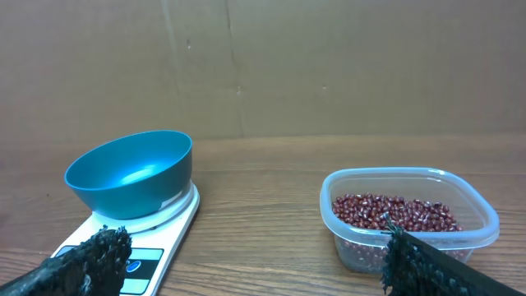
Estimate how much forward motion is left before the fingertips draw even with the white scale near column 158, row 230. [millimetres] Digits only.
194
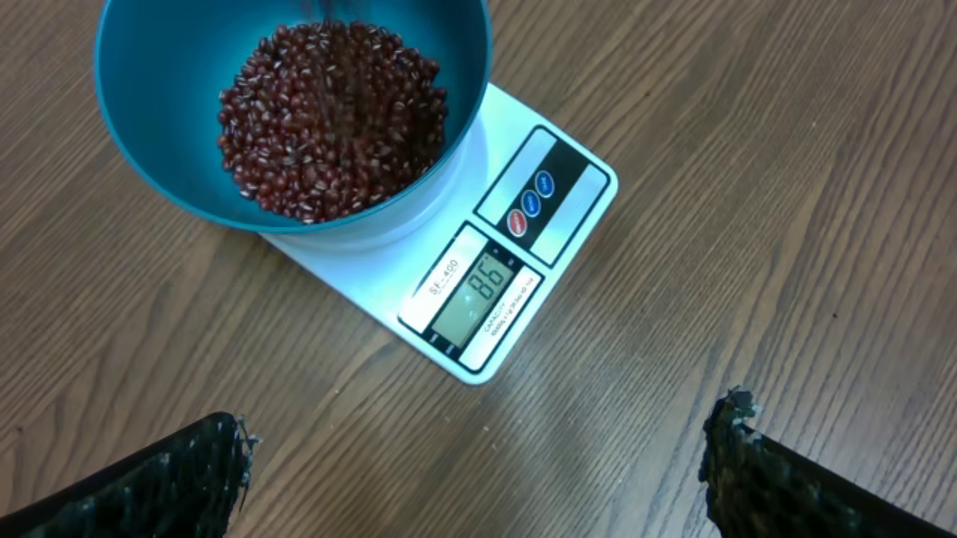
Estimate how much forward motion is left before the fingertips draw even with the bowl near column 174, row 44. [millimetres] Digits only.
185
